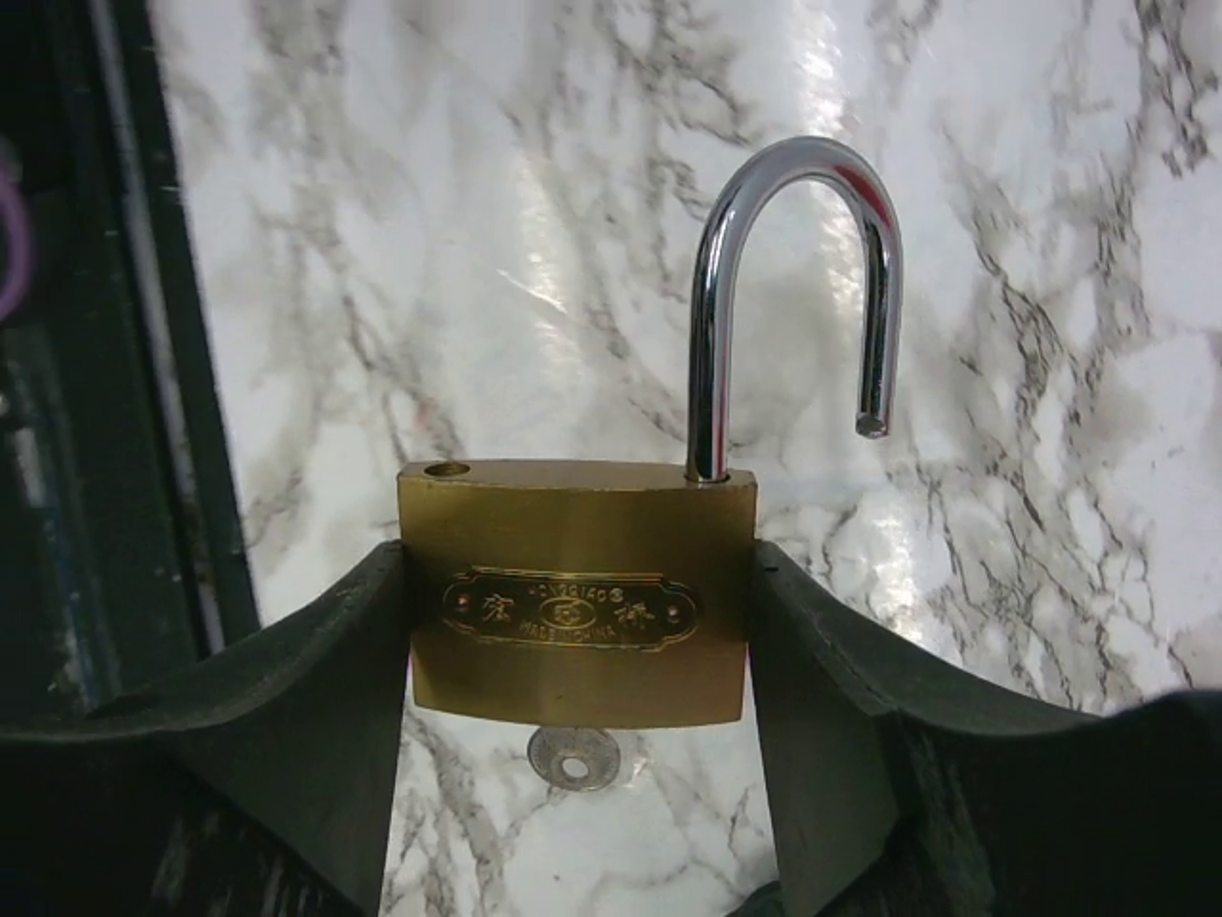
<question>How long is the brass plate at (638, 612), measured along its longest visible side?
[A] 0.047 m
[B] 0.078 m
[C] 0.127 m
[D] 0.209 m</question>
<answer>[A] 0.047 m</answer>
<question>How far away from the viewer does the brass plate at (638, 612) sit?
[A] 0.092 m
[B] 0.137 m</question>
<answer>[B] 0.137 m</answer>
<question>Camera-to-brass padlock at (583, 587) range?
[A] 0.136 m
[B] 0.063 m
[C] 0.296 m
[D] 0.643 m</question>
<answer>[A] 0.136 m</answer>
